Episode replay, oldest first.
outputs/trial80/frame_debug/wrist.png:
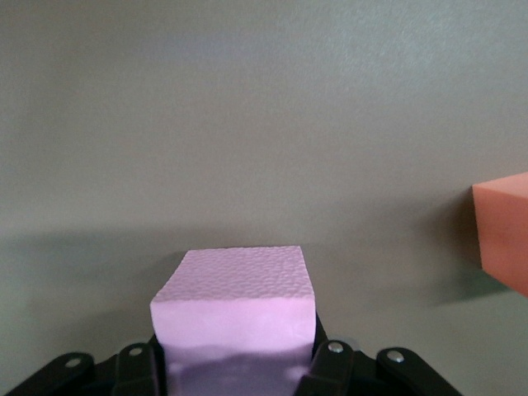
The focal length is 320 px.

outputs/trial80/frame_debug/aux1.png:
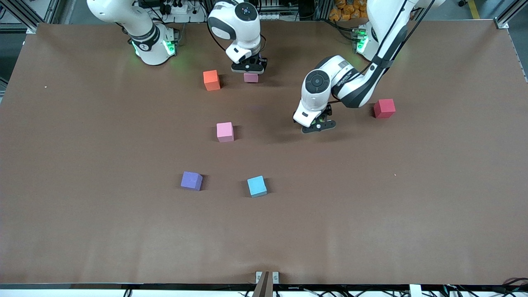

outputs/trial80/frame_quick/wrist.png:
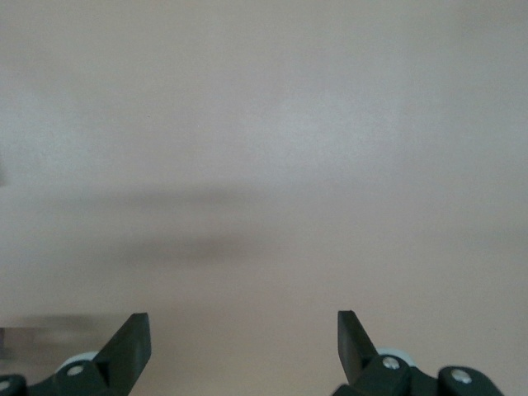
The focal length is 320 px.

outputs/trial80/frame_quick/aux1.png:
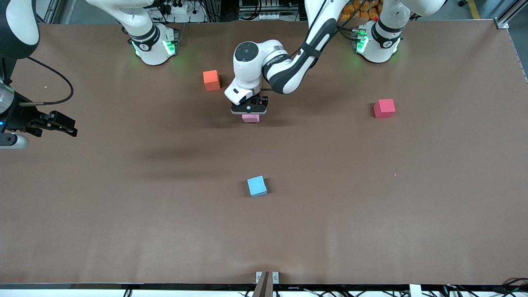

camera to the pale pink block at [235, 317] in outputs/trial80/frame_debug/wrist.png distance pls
~109 millimeters
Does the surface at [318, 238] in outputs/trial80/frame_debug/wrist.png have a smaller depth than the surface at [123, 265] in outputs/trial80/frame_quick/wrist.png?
yes
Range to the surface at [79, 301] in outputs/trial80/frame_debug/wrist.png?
~203 millimeters
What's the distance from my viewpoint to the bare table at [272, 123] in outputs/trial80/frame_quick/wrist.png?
~526 millimeters
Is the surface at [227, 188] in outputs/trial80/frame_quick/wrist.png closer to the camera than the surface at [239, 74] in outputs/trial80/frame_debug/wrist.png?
no
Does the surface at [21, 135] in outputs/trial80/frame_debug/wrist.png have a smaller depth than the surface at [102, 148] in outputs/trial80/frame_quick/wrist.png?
yes
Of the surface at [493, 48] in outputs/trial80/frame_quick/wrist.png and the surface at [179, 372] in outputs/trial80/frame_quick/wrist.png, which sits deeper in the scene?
the surface at [179, 372] in outputs/trial80/frame_quick/wrist.png
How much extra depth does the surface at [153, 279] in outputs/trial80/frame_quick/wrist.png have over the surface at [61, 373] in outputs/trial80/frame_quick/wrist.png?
~461 millimeters
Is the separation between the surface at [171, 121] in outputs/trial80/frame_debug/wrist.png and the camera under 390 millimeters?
yes
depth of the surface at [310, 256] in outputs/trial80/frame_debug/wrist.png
~201 millimeters
